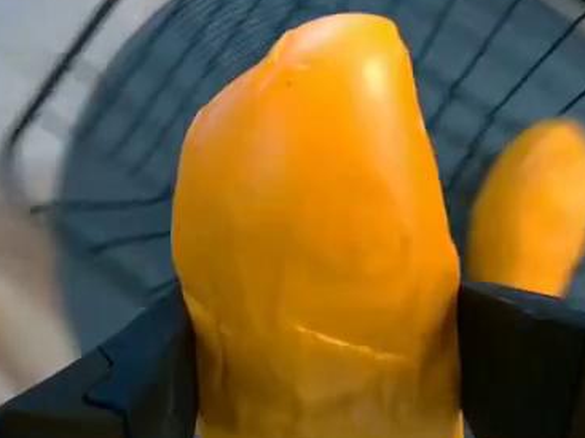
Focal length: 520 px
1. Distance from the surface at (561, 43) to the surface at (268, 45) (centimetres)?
18.6 centimetres or so.
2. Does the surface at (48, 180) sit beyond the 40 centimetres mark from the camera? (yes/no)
no
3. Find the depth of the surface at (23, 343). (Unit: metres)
Approximately 0.313 metres.
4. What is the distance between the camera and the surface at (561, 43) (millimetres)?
Looks like 332 millimetres.
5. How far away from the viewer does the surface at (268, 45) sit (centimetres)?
Close to 33.5 centimetres.
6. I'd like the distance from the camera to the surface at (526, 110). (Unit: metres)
About 0.326 metres.
